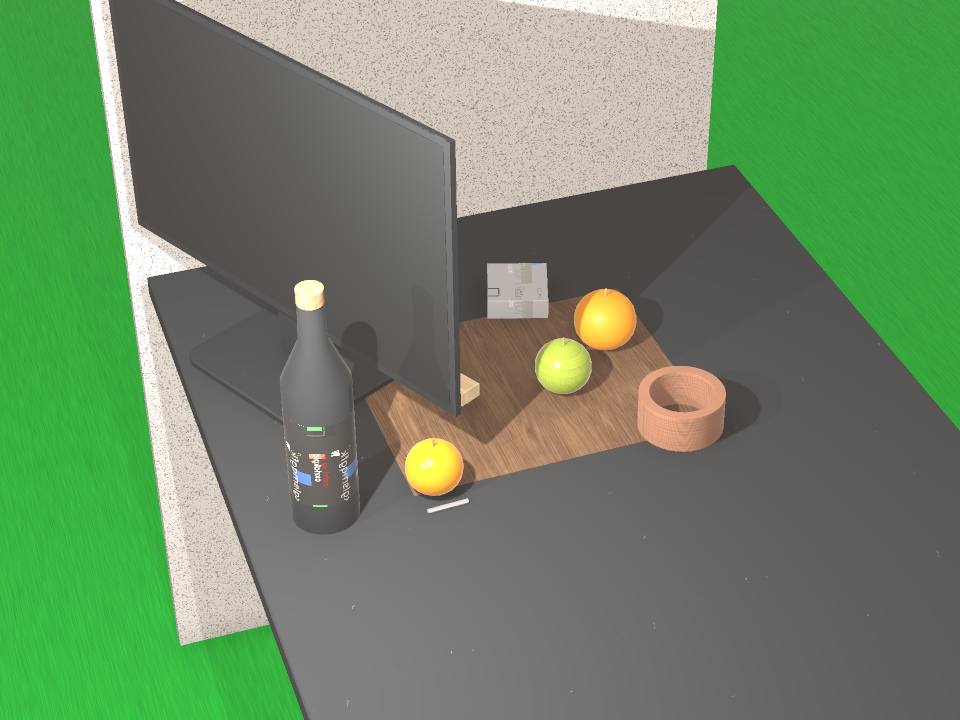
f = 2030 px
**Can you tell if the box @ (517, 290) is closer to the camera than the bottle @ (319, 423)? Answer yes or no.**
no

**Pixel (435, 386) vs pixel (453, 65): is the first one nearer the camera? Answer yes or no.**
yes

**Distance of the monitor @ (293, 203) from the lens?**
7.5 ft

**How far away from the viewer does pixel (684, 78) sit?**
9.4 ft

**Compute the depth of pixel (86, 138) in camera coordinates.**
14.4 ft

**Could you estimate how far pixel (154, 170) is from the camera?**
8.1 ft

**How far from the camera would you say pixel (374, 445) is?**
7.7 ft

**Is pixel (684, 603) at less than 2.8 ft from the camera? Answer yes or no.**
no

